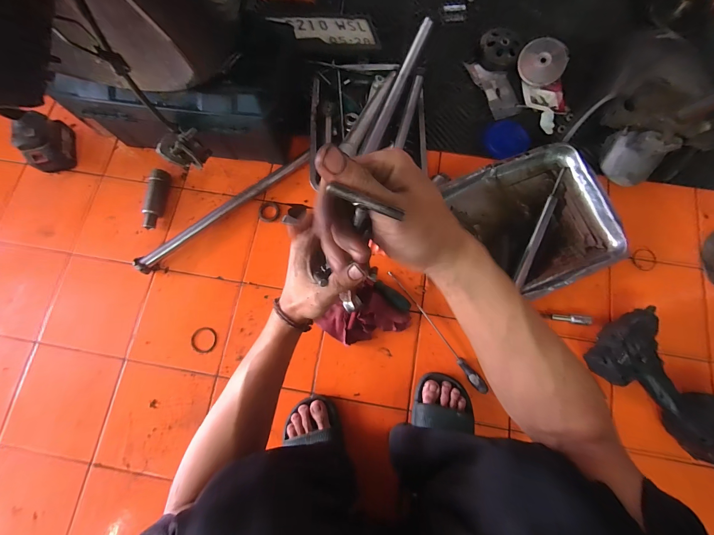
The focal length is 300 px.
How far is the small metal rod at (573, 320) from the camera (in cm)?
64.3
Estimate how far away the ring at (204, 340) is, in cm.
65.8
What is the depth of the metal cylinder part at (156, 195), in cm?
71.4
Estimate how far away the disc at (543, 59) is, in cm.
76.6
